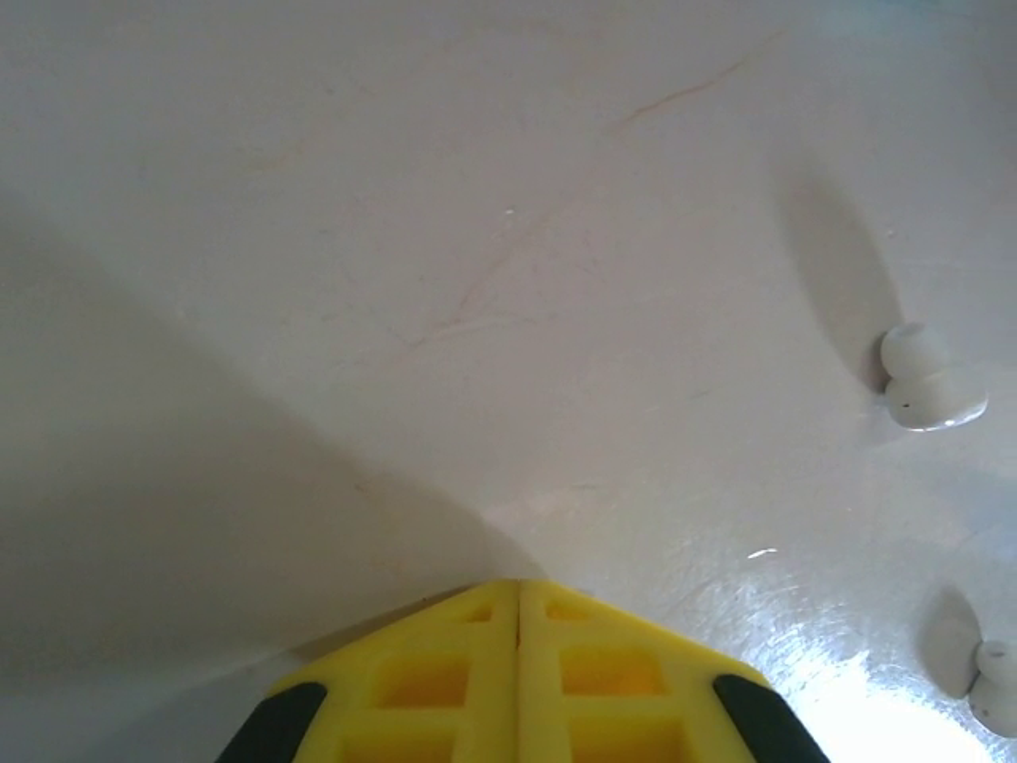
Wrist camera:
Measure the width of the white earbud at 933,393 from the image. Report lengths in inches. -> Approximately 0.6 in
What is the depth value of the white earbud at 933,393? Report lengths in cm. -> Approximately 12.5 cm
